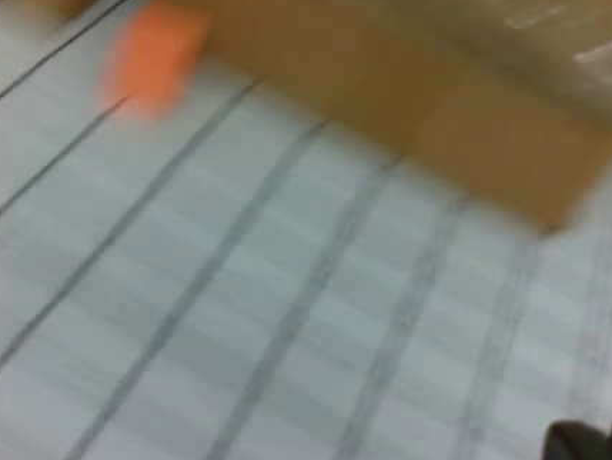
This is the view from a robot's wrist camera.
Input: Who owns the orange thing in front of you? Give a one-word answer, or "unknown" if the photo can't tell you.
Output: Unknown
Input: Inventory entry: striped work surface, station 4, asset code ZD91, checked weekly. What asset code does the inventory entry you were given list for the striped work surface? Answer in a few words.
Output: Asset code ZD91
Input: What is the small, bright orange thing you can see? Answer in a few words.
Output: A blurry block
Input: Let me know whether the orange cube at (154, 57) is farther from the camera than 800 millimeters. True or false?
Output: false
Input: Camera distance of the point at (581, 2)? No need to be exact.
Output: roughly 400 millimeters
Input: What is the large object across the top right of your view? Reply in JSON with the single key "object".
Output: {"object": "brown box"}
